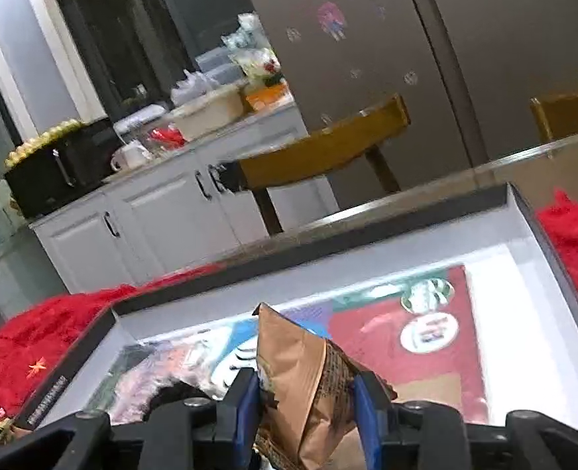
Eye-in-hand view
The camera's distance to the spot at (x=101, y=164) comes out to two hundred five centimetres.
Of the spot at (x=447, y=134) and the spot at (x=133, y=254), the one farther from the camera is the spot at (x=133, y=254).
The z-distance from the camera to the spot at (x=157, y=50) is two hundred twenty centimetres.
The z-distance from the camera to the spot at (x=66, y=135) is one hundred ninety-two centimetres.
The spot at (x=200, y=37) has a depth from the camera of two hundred eleven centimetres.
The spot at (x=69, y=352) is at a depth of thirty-four centimetres.
The distance separating the spot at (x=447, y=134) and the spot at (x=157, y=50) is roughly one hundred fifty-two centimetres.
The spot at (x=200, y=37) and the spot at (x=101, y=164) are seventy-two centimetres apart.
